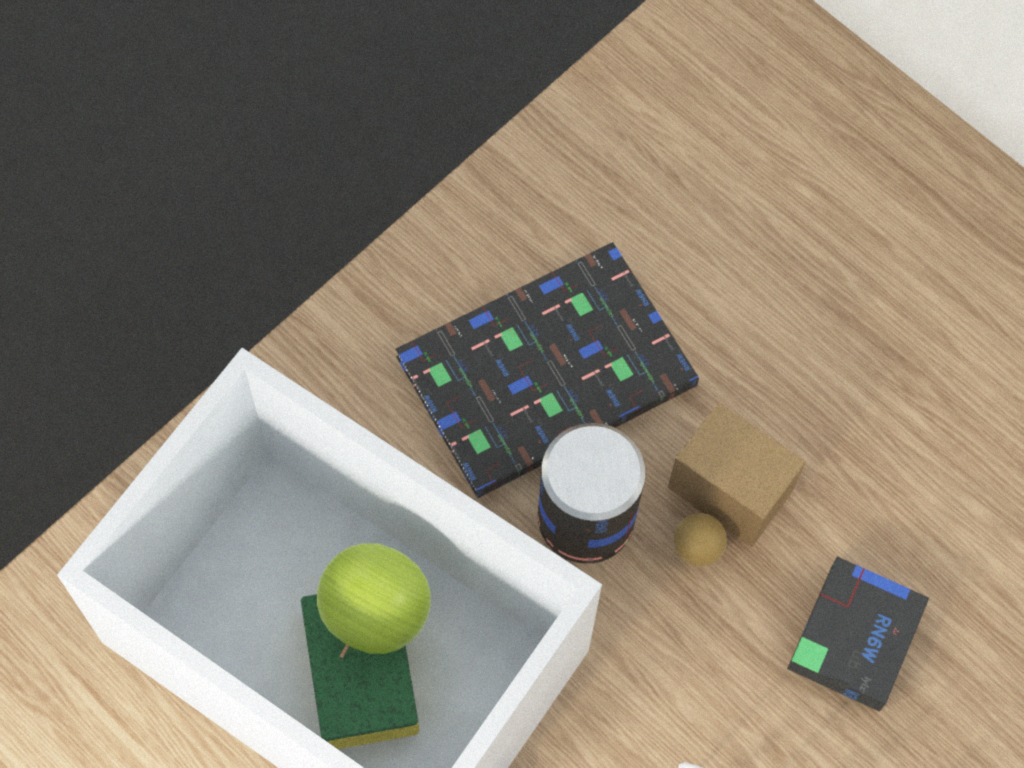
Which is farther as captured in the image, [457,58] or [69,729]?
[457,58]

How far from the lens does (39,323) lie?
7.379 ft

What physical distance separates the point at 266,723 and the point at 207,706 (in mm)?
129

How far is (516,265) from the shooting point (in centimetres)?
158.3

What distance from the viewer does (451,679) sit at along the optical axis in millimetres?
1448

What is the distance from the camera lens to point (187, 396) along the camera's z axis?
221.8 cm

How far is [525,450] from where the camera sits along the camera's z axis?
4.935 ft

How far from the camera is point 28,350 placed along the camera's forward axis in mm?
2236

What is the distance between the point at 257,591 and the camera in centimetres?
147.1

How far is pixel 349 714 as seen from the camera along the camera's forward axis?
1.398 meters

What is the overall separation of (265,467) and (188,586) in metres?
0.109

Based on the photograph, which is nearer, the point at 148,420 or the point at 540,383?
the point at 540,383

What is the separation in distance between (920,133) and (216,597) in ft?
2.269

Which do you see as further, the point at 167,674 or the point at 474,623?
the point at 474,623

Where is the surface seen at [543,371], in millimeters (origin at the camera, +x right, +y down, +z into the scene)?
(25, -10, 1530)

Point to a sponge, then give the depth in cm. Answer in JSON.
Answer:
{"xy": [357, 688], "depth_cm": 140.5}

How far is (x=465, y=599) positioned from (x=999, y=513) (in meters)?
0.415

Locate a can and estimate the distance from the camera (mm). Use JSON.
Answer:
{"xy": [590, 492], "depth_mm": 1392}

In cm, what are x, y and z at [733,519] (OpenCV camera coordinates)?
(16.6, 10.2, 147.3)
